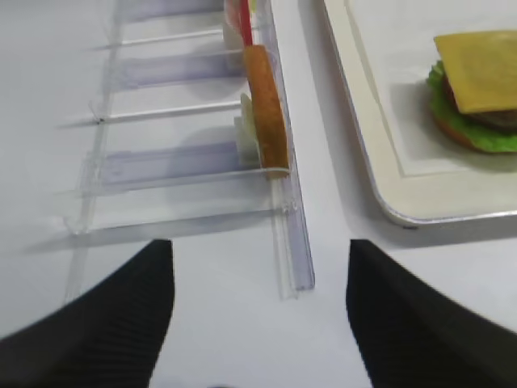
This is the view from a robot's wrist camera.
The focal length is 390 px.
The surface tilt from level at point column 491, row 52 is 1°.
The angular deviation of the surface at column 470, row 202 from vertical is 78°.
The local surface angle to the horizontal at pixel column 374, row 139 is 31°.
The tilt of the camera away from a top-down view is 30°.
